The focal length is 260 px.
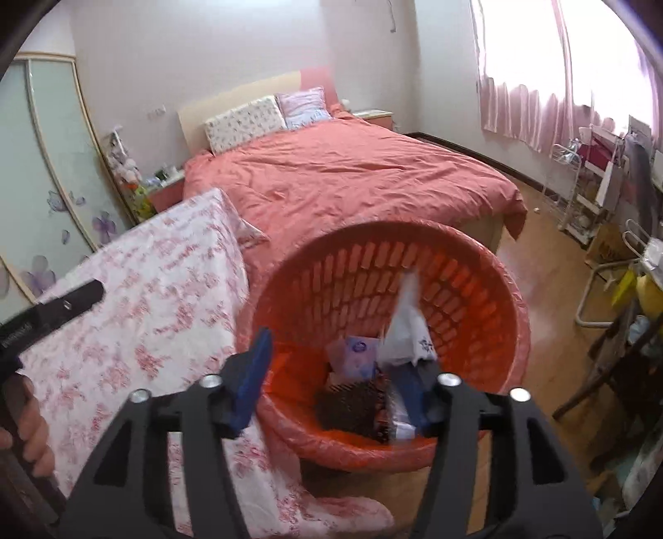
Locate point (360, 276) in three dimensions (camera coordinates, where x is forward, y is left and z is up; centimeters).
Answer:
(36.3, -4.3, -0.8)

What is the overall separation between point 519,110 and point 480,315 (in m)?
2.30

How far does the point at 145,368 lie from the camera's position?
7.60 inches

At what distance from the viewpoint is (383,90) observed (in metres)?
2.31

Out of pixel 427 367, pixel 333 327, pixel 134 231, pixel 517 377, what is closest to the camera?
pixel 427 367

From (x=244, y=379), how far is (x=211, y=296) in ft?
0.67

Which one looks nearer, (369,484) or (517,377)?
(517,377)

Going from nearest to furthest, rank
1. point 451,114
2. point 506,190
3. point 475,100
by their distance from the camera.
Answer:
point 506,190, point 475,100, point 451,114

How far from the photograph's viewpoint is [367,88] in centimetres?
224.3

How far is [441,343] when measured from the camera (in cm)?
36.4

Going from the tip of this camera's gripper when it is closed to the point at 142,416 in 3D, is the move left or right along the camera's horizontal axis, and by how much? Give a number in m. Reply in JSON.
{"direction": "left", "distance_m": 0.055}

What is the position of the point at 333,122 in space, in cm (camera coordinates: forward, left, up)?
(188.1, -3.2, 124.3)

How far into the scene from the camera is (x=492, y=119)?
1.68m

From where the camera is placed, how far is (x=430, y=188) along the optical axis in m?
0.83

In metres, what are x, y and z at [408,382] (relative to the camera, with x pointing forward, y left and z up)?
(0.072, -0.025, -0.035)

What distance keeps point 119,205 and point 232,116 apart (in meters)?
1.41

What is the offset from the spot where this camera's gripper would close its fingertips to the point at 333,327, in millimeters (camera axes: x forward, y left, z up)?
(267, -5, -52)

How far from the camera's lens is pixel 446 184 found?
849mm

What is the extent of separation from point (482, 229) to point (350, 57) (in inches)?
92.11

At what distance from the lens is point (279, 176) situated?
3.931 ft

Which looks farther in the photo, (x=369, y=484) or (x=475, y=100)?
(x=475, y=100)

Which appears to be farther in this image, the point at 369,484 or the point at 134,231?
the point at 369,484

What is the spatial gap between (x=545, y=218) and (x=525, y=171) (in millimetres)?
650

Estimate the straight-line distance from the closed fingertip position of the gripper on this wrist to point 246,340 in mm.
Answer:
118

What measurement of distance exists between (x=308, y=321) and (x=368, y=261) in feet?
0.38

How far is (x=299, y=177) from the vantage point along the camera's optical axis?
1.12m

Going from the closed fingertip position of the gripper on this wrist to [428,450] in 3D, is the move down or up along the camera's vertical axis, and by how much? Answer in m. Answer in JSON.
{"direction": "down", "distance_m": 0.081}
